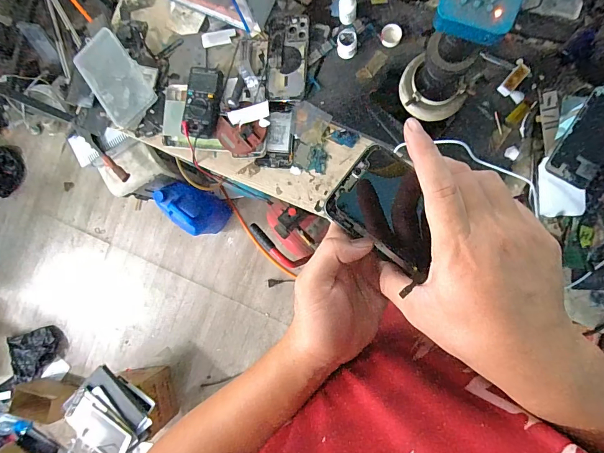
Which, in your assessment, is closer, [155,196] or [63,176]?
[155,196]

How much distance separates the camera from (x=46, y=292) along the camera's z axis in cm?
159.2

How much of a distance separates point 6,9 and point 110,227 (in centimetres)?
98.9

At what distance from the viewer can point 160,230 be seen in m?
1.514

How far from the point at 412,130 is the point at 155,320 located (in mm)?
1524

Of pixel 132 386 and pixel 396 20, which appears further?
pixel 132 386

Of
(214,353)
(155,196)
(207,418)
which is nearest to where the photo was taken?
(207,418)

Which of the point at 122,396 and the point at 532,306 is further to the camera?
the point at 122,396

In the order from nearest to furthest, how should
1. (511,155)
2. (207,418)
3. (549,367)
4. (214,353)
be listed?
1. (549,367)
2. (207,418)
3. (511,155)
4. (214,353)

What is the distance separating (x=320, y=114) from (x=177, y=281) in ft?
3.589

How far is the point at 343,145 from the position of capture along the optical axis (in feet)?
2.281

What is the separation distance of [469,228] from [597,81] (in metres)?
0.597

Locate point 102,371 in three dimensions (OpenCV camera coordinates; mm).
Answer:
(-705, 512, 1274)

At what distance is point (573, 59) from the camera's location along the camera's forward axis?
2.041 ft

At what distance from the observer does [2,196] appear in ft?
5.246

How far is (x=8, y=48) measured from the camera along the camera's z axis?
4.998ft

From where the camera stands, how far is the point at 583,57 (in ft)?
2.019

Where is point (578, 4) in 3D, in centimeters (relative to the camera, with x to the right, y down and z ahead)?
(46.6, -37.6, 62.2)

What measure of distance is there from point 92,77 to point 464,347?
81.2cm

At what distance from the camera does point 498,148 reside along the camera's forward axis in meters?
0.625

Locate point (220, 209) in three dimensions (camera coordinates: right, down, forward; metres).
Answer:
(-0.318, -0.067, 1.417)

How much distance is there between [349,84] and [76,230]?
1425 millimetres

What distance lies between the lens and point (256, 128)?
26.66 inches
